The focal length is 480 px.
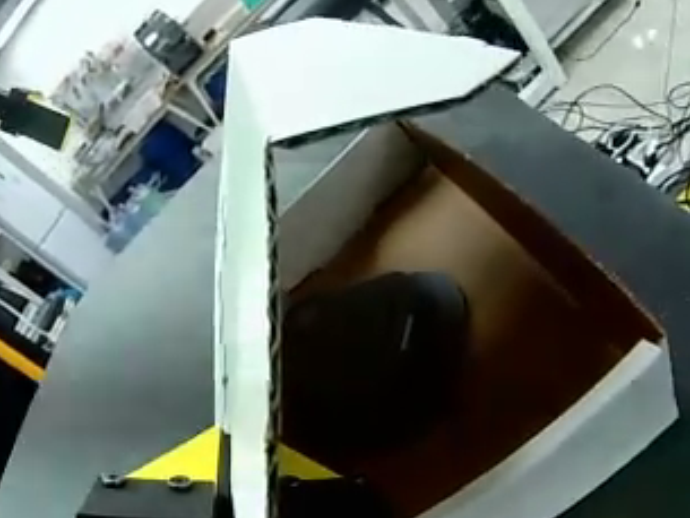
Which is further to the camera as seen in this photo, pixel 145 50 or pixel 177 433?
pixel 145 50

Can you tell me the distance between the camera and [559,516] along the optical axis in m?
0.109

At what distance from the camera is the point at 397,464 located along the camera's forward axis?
0.514ft

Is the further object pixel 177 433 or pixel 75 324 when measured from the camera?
pixel 75 324

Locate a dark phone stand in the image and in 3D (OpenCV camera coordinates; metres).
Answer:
(381, 351), at (0.014, 0.034, 0.174)

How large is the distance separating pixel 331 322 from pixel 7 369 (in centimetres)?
109.8

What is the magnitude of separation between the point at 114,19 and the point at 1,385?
4378 mm

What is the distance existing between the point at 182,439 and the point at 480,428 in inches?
7.28

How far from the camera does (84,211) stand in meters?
4.305

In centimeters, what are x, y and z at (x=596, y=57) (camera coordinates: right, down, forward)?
(92.7, -68.6, 142.1)

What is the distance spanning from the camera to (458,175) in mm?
221

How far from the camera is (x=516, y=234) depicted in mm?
181

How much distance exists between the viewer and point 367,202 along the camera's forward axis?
0.262m

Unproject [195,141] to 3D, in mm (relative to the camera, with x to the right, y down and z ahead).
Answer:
(-1414, -1152, 4366)

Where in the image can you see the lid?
[245, 317]

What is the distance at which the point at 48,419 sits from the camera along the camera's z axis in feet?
1.524

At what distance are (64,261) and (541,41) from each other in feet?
12.889

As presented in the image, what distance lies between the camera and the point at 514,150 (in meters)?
0.222

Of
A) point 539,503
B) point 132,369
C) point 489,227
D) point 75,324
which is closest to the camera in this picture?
point 539,503
